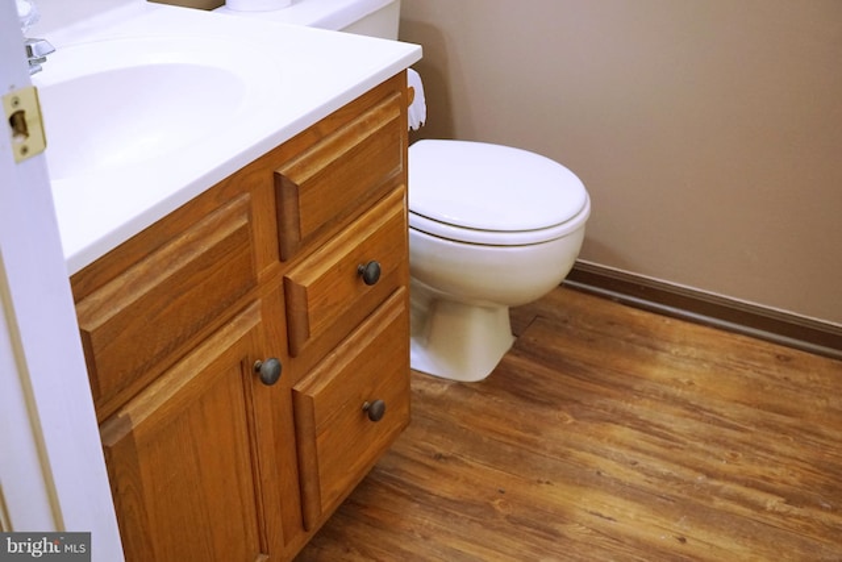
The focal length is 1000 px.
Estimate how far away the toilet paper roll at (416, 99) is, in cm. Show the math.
Endpoints: (412, 68), (414, 131)
Actual size ≈ 13.7 cm
Size in pixels = √((414 − 412)² + (131 − 68)²) = 63 px
Depth = focal length × actual size ÷ size in pixels = 1000 × 13.7 ÷ 63 = 217.5 cm
